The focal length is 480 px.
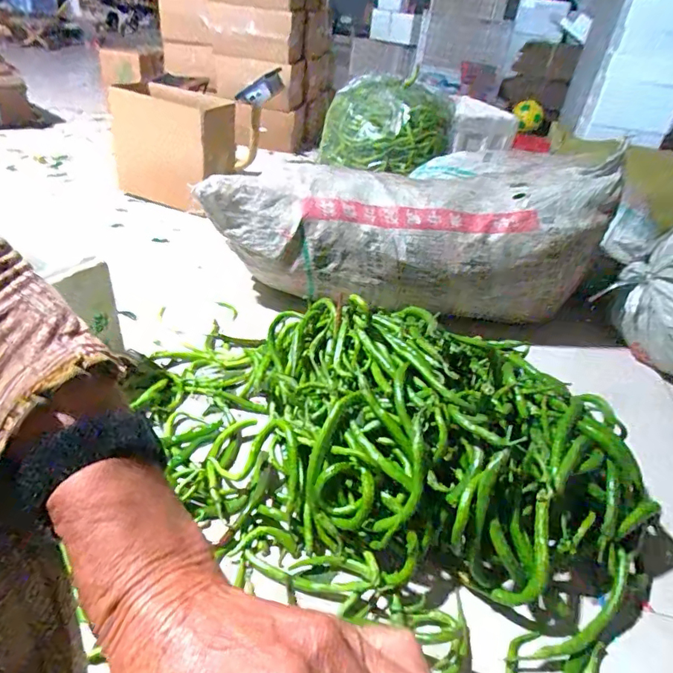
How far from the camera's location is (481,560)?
669mm

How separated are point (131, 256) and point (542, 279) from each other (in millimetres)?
1156

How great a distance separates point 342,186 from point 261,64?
4.371 ft

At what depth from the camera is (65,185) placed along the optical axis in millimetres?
1726

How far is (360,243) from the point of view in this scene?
103.3 cm

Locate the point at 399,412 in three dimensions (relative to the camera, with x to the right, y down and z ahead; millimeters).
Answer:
(88, 106, 659)

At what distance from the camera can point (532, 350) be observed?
117.2 cm

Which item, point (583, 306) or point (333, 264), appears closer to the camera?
point (333, 264)

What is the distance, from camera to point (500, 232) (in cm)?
105.8

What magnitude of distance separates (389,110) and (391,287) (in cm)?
84.1

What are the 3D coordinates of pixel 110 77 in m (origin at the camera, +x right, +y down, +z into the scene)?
(-1.127, -1.292, 2.366)

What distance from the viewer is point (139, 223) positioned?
1.497m

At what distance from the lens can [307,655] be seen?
0.161 meters

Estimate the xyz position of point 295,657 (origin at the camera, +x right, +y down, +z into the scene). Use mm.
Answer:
(-14, 108, 159)

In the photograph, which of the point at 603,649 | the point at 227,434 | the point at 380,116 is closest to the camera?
the point at 603,649

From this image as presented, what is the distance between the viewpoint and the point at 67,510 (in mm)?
201

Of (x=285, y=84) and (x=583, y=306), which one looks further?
(x=285, y=84)

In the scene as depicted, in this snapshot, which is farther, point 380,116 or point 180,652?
point 380,116

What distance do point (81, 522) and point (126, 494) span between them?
20mm

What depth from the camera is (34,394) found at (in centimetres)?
21.3

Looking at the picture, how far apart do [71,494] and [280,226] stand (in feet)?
2.879

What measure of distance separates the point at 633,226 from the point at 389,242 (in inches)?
31.21

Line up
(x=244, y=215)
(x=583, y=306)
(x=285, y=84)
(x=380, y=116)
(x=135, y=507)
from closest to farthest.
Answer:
(x=135, y=507) → (x=244, y=215) → (x=583, y=306) → (x=380, y=116) → (x=285, y=84)
